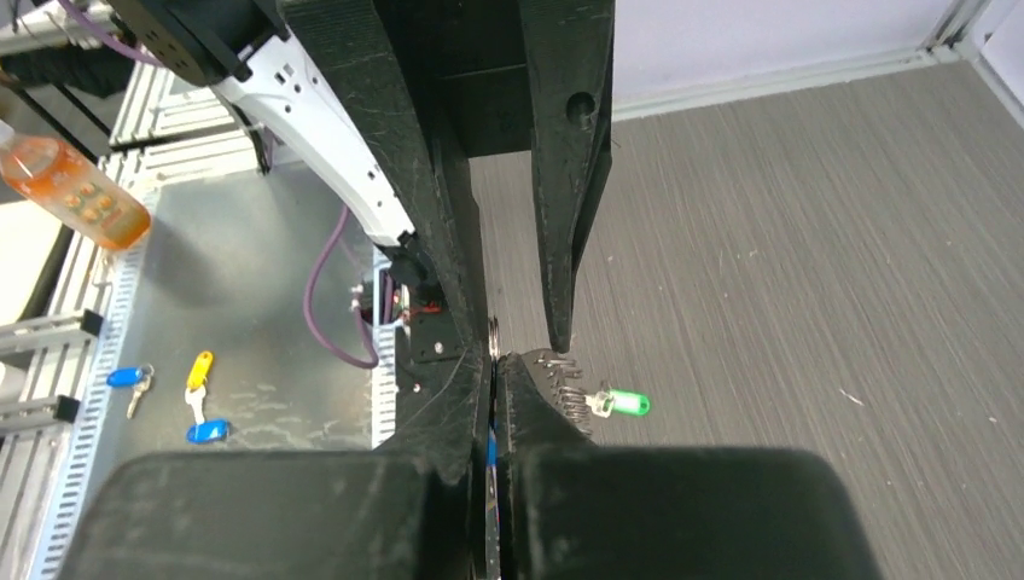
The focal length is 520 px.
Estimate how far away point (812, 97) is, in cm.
70.7
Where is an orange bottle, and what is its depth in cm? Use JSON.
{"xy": [47, 172], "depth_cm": 60.9}
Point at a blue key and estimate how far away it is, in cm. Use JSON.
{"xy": [208, 431], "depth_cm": 58.5}
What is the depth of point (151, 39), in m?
0.364
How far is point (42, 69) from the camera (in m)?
1.124
